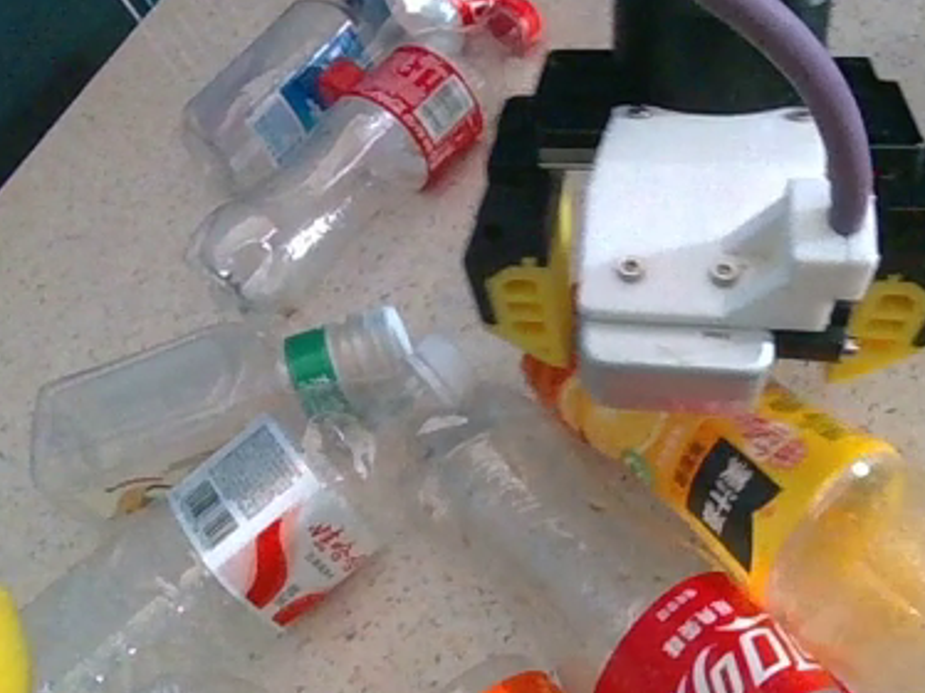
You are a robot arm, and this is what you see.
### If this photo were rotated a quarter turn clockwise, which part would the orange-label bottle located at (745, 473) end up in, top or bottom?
Bottom.

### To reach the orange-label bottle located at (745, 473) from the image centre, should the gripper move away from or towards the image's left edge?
Away from.

